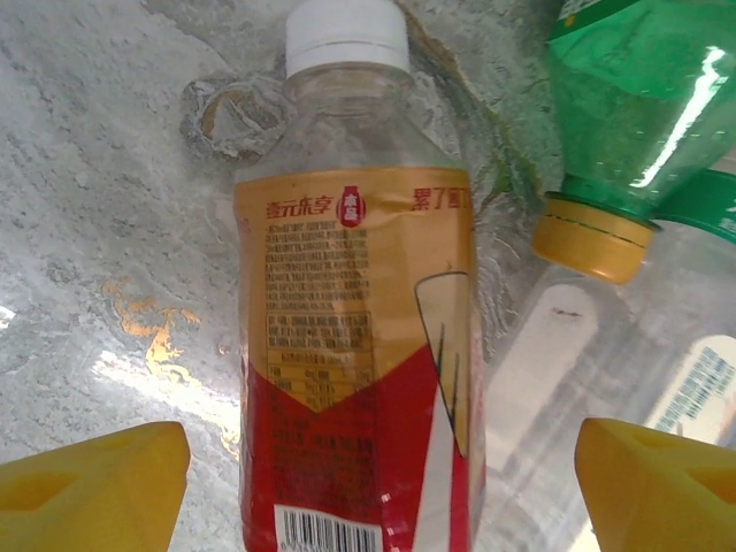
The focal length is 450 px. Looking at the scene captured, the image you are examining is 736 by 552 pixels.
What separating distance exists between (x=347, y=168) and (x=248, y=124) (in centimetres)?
5.2

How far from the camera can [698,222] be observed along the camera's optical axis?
0.13 meters

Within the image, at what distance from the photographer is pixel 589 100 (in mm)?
116

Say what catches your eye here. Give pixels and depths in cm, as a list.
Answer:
- table (105,230): 12.1 cm
- red-label bottle (358,346): 8.6 cm

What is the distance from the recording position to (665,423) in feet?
0.38

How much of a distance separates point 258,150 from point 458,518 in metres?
0.10

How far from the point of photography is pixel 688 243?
0.602ft

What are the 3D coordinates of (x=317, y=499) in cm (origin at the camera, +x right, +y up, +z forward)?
(-1.1, -4.5, 9.0)

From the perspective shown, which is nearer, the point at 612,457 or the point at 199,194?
the point at 612,457

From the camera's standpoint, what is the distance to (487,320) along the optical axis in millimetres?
165

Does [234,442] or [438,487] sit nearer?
[438,487]

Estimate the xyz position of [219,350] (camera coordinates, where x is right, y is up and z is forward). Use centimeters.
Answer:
(-4.8, -2.3, 13.9)

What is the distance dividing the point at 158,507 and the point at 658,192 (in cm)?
13.9

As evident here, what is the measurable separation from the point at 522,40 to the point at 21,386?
180 mm

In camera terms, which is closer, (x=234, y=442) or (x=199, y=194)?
(x=199, y=194)

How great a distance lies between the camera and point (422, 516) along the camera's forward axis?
0.09 m

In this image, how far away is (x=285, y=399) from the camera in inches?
3.58

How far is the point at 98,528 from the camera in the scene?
6.6 centimetres
